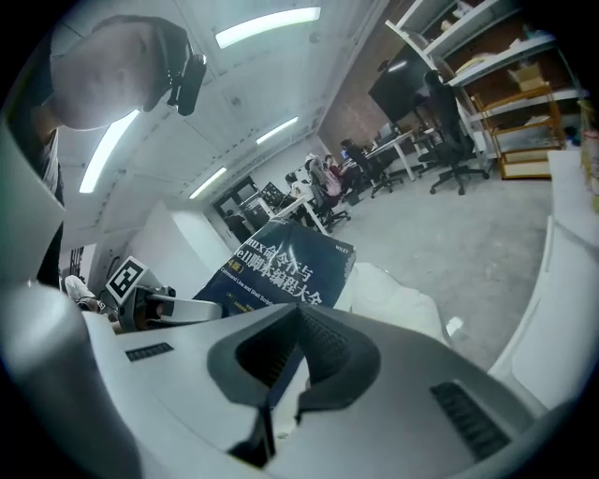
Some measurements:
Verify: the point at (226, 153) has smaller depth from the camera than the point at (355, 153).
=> No
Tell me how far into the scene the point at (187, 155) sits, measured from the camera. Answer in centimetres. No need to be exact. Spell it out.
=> Two hundred twenty-two centimetres
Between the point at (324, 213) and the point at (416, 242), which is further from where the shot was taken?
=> The point at (324, 213)
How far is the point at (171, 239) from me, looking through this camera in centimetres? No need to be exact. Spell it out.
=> Two hundred sixty-nine centimetres
